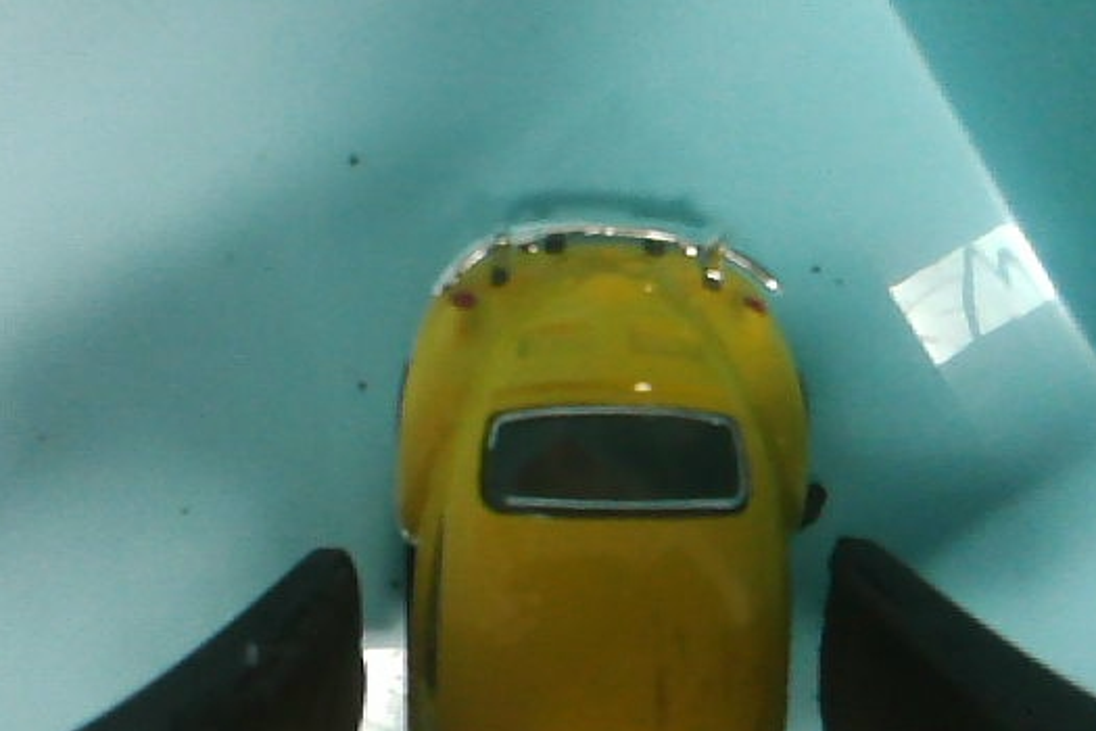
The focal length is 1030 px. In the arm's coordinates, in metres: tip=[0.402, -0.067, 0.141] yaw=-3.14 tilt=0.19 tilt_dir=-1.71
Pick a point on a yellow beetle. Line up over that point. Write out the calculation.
Yellow beetle: pixel (602, 583)
Where the gripper would land: (582, 668)
Gap right in the picture ≈ 0.000 m
Gap up in the picture ≈ 0.017 m
Picture right, in the arm's axes = (cos(yaw), sin(yaw)) = (cos(-3.14), sin(-3.14)) = (-1.000, -0.002)
Picture up, in the arm's axes = (-sin(yaw), cos(yaw)) = (0.002, -1.000)
Move = gap right × picture right + gap up × picture up = 0.000 × (-1.000, -0.002) + 0.017 × (0.002, -1.000) = (0.000, -0.017) m
New position = tip + move = (0.402, -0.067) + (0.000, -0.017) = (0.402, -0.084) m
Distance to move = √(0.000² + (-0.017)²) = 0.017 m
Lined up before moving (within 0.02 m)? 0.017 < 0.02, so yes
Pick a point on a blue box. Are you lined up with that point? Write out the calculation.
Blue box: pixel (168, 149)
Where the gripper would land: (582, 668)
Gap right in the picture ≈ -0.049 m
Gap up in the picture ≈ 0.056 m
Picture right, in the arm's axes = (cos(yaw), sin(yaw)) = (cos(-3.14), sin(-3.14)) = (-1.000, -0.002)
Picture up, in the arm's axes = (-sin(yaw), cos(yaw)) = (0.002, -1.000)
Move = gap right × picture right + gap up × picture up = -0.049 × (-1.000, -0.002) + 0.056 × (0.002, -1.000) = (0.049, -0.056) m
New position = tip + move = (0.402, -0.067) + (0.049, -0.056) = (0.451, -0.123) m
Distance to move = √(0.049² + (-0.056)²) = 0.074 m
Lined up (within 0.02 m)? 0.074 ≥ 0.02, so no
